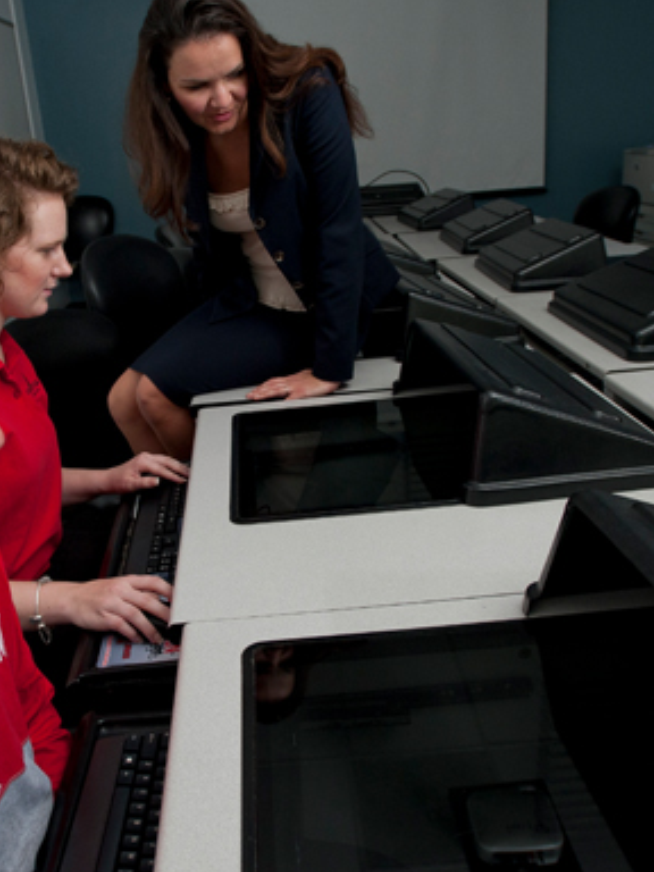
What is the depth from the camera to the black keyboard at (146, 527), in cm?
127.2
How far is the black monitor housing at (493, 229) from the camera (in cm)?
308.8
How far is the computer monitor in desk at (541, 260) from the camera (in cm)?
235.7
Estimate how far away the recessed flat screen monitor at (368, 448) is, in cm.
129.3
